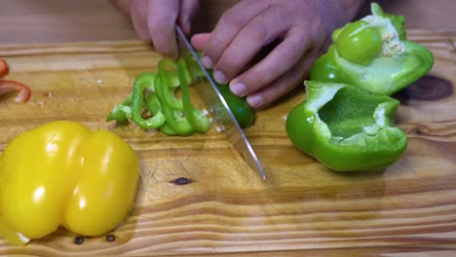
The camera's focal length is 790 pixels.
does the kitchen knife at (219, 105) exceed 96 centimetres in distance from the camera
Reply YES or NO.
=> NO.
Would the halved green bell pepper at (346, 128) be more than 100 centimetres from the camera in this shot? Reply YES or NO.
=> NO.
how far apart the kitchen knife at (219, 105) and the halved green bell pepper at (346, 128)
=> Around 10 centimetres.
